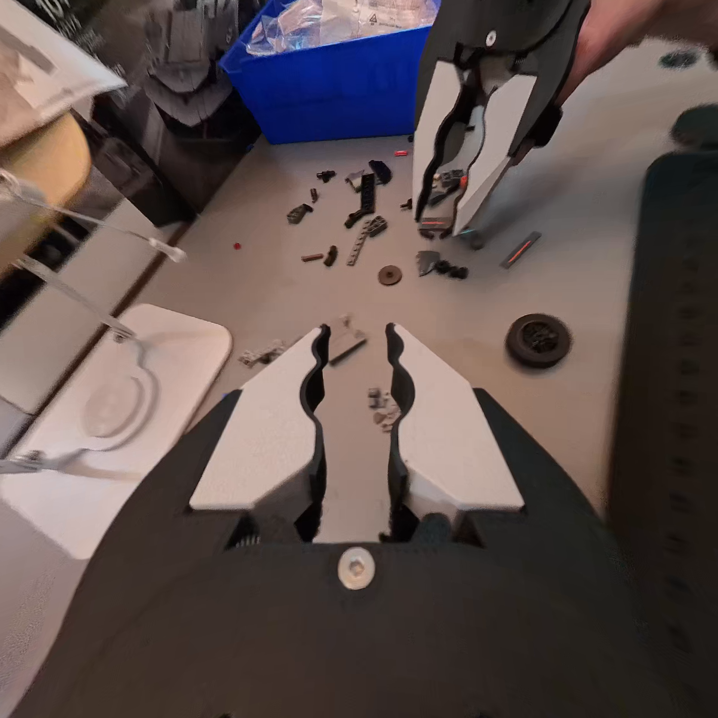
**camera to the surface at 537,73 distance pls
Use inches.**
7.2 inches

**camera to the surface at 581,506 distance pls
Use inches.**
2.4 inches

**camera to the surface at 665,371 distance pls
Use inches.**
7.8 inches

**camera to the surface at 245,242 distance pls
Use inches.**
14.7 inches

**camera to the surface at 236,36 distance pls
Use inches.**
15.7 inches

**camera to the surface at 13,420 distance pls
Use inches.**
13.0 inches

